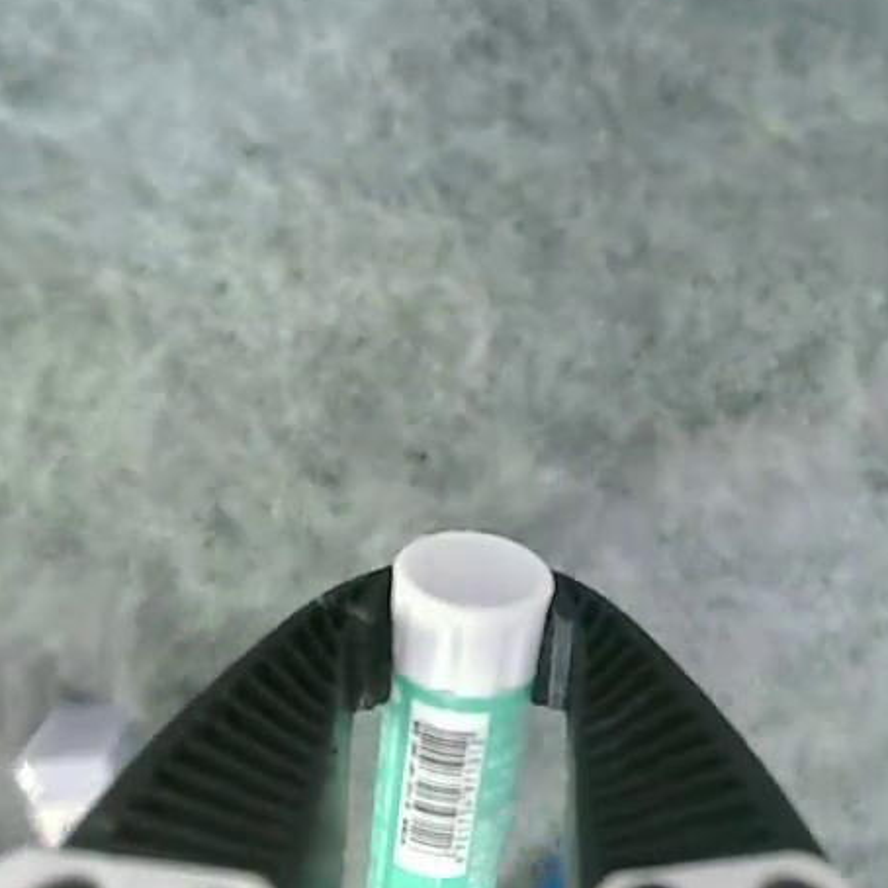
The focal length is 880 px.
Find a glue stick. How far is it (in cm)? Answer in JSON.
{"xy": [472, 593], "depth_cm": 11.5}
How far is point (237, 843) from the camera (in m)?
0.081
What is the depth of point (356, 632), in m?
0.115
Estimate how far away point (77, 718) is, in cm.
15.4
